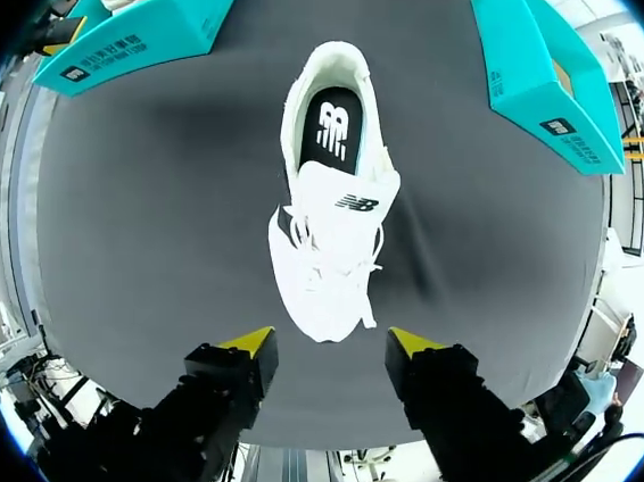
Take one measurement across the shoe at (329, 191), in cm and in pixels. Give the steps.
Actual span ≈ 8.0 cm
Endpoints: (288, 186), (393, 200)
Apparent span = √((393 - 288)² + (200 - 186)²) = 106 px
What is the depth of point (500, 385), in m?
0.370
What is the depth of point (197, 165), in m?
0.245
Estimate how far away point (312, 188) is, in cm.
16.8
